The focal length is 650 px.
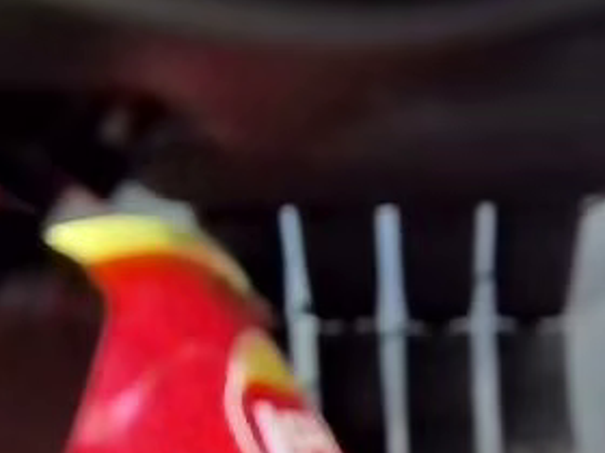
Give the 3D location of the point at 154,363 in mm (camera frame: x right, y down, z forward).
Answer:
(-19, 18, 88)

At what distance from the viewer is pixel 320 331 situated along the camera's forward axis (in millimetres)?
112

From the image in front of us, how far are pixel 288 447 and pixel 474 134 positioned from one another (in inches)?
1.89

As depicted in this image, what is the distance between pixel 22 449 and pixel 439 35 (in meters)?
0.061

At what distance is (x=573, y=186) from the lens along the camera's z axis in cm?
7.5

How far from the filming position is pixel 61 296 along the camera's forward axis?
7.1cm

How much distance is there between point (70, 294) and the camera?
72mm

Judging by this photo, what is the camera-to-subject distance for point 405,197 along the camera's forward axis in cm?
7.8

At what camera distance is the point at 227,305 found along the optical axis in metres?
0.097

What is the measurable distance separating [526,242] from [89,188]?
61 mm

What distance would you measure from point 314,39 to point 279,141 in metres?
0.016

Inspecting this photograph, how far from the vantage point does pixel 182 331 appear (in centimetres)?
9.1

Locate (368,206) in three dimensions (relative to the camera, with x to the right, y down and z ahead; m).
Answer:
(0.008, -0.002, 0.081)

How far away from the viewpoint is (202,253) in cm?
10.2

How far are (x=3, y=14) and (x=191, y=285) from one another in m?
0.047

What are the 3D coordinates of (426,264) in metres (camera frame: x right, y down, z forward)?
(0.020, 0.006, 0.102)

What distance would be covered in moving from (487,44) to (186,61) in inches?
0.95

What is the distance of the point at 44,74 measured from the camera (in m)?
0.063
